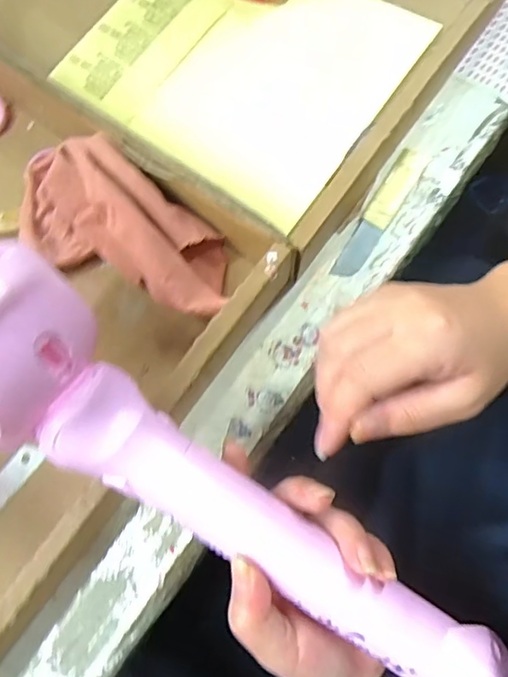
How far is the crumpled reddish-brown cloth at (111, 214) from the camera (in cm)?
34.0
